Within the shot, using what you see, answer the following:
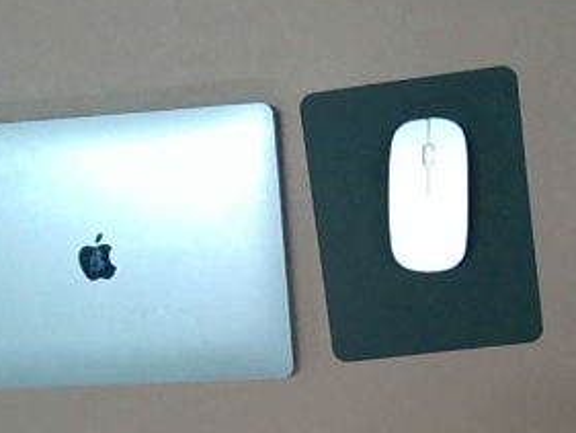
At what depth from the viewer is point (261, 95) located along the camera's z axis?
2.054 feet

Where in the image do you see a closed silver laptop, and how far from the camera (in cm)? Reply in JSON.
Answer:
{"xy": [101, 251], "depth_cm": 64.8}

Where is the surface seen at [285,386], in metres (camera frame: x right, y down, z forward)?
(-0.001, 0.136, 0.629)

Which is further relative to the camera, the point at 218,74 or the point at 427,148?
the point at 218,74

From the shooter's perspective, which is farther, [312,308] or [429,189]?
[312,308]

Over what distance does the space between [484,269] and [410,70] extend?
15.9 centimetres

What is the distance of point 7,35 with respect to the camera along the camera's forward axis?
0.665 meters

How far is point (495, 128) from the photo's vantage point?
0.591 m

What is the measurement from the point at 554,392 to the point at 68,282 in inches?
15.49

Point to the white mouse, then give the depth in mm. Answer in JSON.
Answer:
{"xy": [431, 191], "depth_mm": 582}

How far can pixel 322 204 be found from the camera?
2.030 ft

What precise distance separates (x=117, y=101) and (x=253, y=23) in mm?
122

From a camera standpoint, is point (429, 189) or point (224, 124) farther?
point (224, 124)

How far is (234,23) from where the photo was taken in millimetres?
629

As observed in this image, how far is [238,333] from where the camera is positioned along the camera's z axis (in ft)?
2.063

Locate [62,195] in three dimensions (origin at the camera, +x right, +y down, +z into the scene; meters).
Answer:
(-0.174, -0.014, 0.653)

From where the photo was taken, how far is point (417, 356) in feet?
1.993

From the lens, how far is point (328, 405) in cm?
62.3

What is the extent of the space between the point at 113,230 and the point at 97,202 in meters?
0.025
